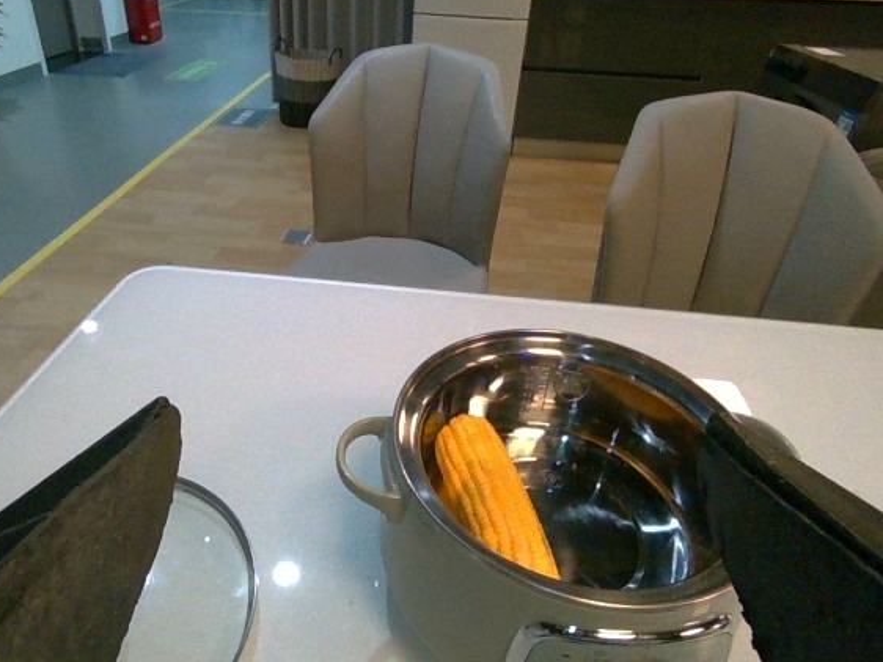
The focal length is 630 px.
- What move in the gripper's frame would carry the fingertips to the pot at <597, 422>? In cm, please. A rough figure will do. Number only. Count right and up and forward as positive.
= [16, -26, 29]
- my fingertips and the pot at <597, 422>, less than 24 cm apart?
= no
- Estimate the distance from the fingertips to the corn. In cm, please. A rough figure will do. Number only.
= 31
